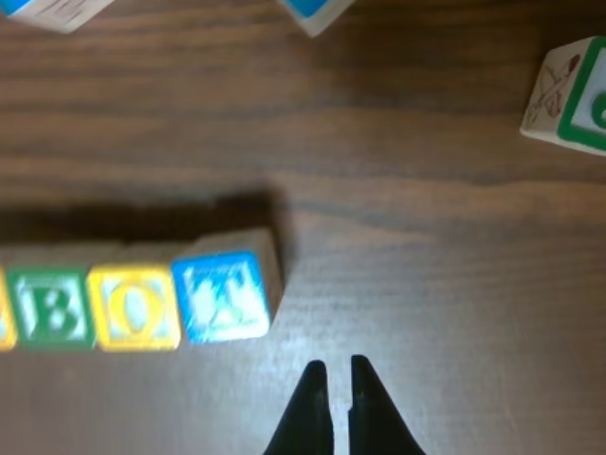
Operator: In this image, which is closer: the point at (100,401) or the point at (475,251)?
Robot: the point at (475,251)
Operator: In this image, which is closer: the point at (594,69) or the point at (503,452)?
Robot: the point at (594,69)
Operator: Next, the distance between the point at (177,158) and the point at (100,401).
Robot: 11.7 centimetres
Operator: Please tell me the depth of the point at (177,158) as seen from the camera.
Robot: 17.6 centimetres
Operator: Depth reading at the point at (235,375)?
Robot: 19.7 centimetres
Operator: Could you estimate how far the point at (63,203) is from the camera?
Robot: 18.6 centimetres
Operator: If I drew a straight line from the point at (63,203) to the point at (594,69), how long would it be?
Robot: 19.2 centimetres
